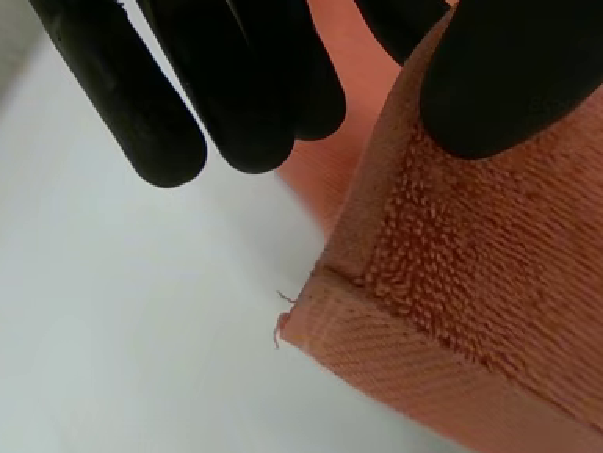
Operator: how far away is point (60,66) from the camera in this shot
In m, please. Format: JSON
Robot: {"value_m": 0.542}
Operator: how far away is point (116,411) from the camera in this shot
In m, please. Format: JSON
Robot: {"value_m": 0.336}
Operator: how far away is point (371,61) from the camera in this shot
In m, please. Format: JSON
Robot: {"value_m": 0.305}
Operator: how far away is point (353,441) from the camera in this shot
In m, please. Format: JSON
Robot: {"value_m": 0.245}
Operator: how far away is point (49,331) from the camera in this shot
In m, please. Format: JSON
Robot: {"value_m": 0.397}
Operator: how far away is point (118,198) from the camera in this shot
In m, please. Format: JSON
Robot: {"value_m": 0.401}
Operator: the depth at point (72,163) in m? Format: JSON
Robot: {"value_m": 0.459}
